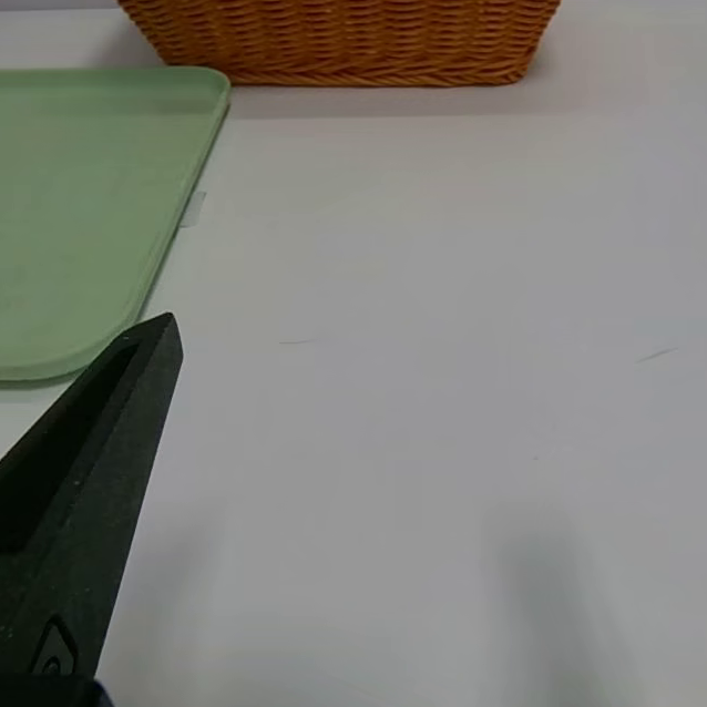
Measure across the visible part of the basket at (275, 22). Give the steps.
Physical span ≈ 23.6 cm
Edge pixels: (136, 24), (546, 24)
Apparent span = 546 - 136 = 410 px
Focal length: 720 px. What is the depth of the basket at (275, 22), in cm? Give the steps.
Distance = focal length × physical span / apparent span = 720 × 23.6 / 410 = 41.4 cm
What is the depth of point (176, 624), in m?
0.186
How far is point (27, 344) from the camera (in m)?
0.266
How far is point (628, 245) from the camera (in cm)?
31.2
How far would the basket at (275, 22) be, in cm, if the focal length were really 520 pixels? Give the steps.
Distance = focal length × physical span / apparent span = 520 × 23.6 / 410 = 29.9 cm
